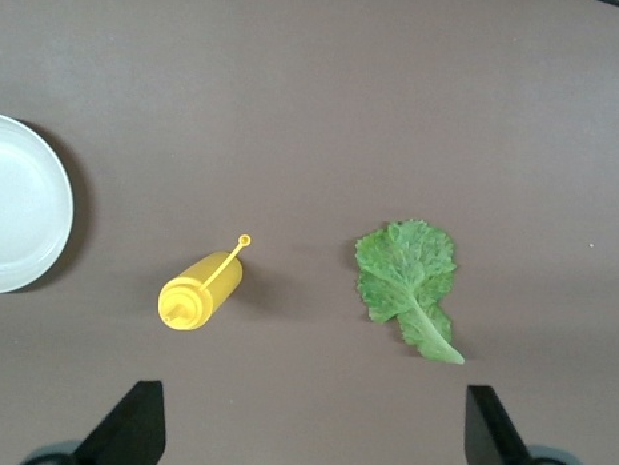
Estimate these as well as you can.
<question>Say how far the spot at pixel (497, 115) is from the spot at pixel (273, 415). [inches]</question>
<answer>~17.0 inches</answer>
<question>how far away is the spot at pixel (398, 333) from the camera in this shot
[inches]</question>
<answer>~23.6 inches</answer>
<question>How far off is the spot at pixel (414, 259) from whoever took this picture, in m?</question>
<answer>~0.567 metres</answer>
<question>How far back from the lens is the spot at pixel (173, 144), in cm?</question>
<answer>~58.3 centimetres</answer>
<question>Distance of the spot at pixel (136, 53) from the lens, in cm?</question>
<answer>~57.1 centimetres</answer>
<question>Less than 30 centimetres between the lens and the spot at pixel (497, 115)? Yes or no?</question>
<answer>no</answer>
